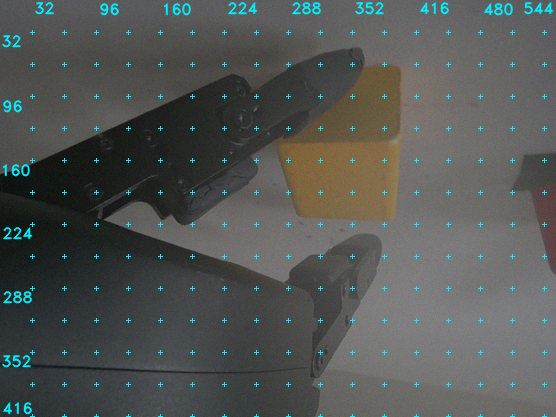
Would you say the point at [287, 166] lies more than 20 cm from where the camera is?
no
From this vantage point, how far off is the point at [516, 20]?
12.4 cm
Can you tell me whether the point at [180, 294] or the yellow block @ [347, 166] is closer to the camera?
the point at [180, 294]
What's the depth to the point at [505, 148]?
16.0 cm
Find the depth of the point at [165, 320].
6.1 cm
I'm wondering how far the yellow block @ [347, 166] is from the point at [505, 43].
7.6 cm
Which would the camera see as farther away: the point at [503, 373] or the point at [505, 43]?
the point at [503, 373]
